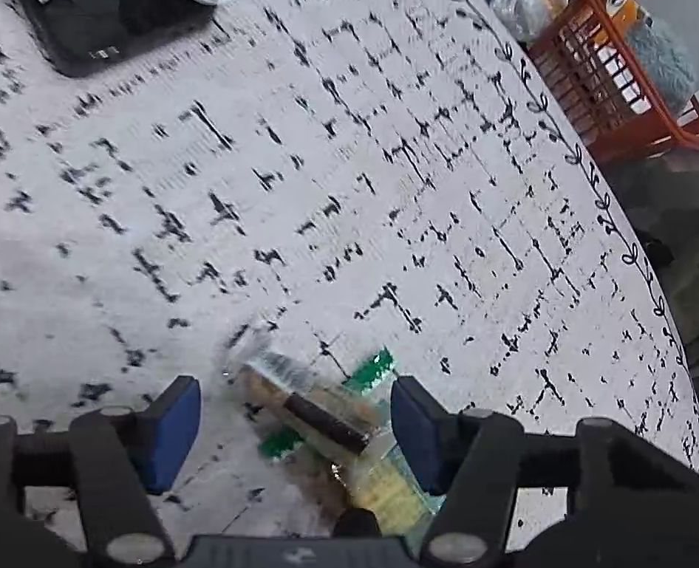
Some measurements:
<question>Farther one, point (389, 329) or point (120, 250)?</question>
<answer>point (389, 329)</answer>
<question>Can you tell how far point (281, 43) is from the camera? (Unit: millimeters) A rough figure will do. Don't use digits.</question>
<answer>two hundred thirty-four millimetres</answer>
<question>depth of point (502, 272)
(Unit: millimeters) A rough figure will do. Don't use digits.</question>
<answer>two hundred seventy-five millimetres</answer>
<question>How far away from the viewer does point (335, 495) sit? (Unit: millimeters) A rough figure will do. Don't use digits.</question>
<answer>one hundred ninety-eight millimetres</answer>
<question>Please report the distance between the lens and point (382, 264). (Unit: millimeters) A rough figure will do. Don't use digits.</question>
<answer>two hundred thirty-five millimetres</answer>
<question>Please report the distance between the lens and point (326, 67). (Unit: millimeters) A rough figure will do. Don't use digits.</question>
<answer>two hundred forty-four millimetres</answer>
